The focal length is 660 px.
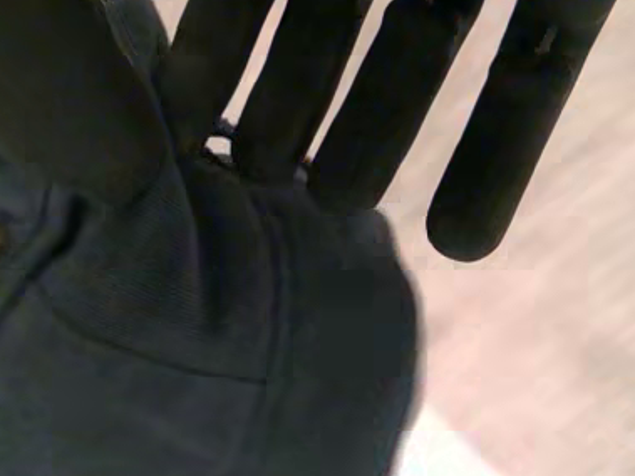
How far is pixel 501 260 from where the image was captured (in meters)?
0.607

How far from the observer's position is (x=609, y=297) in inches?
22.64

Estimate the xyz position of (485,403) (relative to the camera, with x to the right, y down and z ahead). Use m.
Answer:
(0.152, 0.151, 0.619)

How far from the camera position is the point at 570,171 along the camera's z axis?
1.903 ft

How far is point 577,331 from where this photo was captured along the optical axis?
587 mm

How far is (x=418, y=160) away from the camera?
0.632m

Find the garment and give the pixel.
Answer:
(151,394)

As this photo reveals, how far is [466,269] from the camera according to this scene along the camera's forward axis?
2.032 ft

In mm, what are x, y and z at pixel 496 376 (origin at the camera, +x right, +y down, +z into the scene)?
(162, 125, 614)

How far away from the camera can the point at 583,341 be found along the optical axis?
585 millimetres

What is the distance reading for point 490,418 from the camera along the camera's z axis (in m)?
0.619
